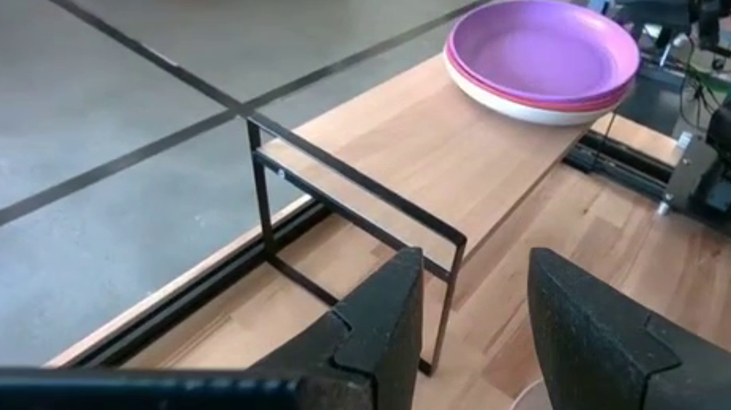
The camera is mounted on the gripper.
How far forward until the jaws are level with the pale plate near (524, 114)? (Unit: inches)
16 in
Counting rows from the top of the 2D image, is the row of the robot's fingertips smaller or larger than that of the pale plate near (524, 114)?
larger
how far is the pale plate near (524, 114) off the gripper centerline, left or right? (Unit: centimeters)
8 cm to the right
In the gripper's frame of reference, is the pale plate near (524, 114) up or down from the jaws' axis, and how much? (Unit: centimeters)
5 cm down
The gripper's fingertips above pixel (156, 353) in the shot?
yes
